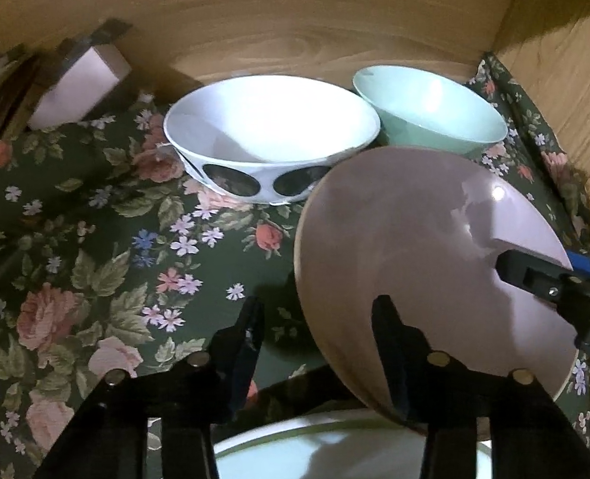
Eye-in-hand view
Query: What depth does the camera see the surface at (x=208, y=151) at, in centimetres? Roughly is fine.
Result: 20 cm
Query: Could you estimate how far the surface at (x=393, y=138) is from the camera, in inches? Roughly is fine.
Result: 8 in
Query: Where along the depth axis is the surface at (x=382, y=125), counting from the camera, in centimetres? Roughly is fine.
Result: 20 cm
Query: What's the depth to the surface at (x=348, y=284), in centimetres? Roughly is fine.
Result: 13 cm
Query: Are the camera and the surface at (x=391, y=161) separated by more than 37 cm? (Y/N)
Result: N
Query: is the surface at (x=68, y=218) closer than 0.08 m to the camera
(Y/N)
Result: N
